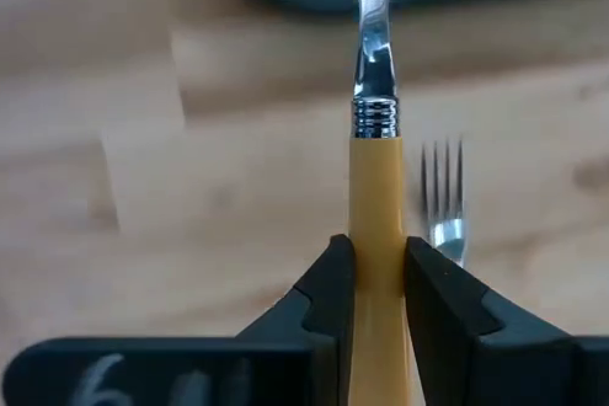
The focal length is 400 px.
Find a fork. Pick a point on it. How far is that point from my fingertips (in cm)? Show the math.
Where the fingertips would meet: at (383, 257), depth ≈ 11.0 cm
Fork: at (443, 201), depth ≈ 22.2 cm
Ahead = object depth − fingertip depth = 22.2 − 11.0 = 11.2 cm
Right of the fingertips ≈ 4.4 cm
Down from the fingertips ≈ -1.2 cm
Distance = √(ahead² + right² + down²) = √(11.2² + 4.4² + (-1.2)²) = 12.1 cm
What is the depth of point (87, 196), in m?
0.192
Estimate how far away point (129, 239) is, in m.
0.196
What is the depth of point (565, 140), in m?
0.233
